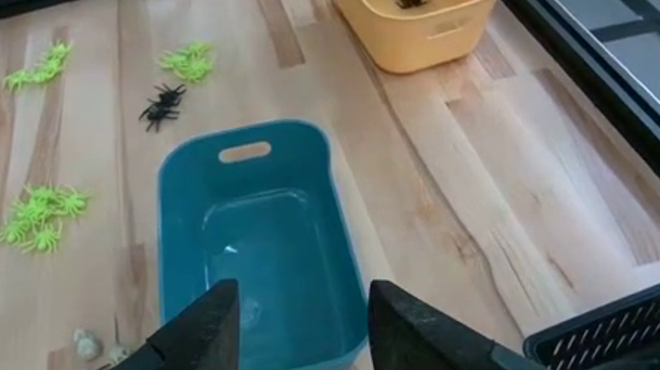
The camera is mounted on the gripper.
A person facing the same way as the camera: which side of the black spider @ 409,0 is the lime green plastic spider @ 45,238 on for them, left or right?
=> Left.
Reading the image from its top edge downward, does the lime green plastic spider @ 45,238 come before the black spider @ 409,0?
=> No.
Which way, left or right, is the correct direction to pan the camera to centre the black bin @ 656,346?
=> Right.
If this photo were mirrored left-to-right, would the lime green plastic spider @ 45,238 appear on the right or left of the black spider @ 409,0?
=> Right.
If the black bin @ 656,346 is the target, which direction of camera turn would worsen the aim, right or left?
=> Left.
